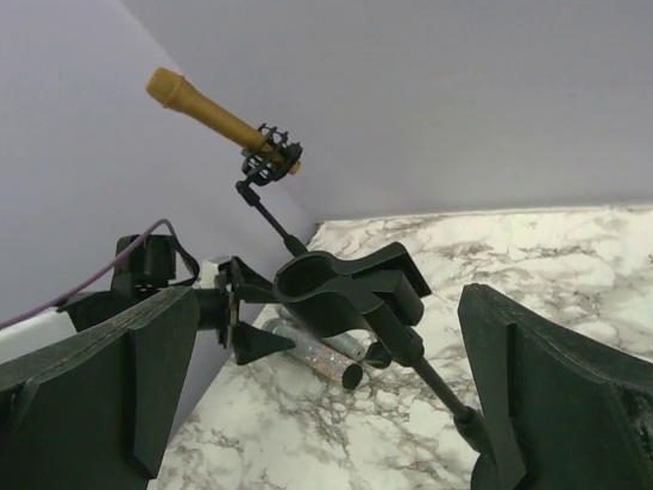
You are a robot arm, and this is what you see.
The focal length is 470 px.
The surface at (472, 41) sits 54.6 cm from the camera.
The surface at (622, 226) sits 57.7 cm from the camera.
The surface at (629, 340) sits 47.6 cm from the camera.
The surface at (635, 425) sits 5.9 cm from the camera.
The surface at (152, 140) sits 84.9 cm from the camera.
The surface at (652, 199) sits 57.6 cm from the camera.
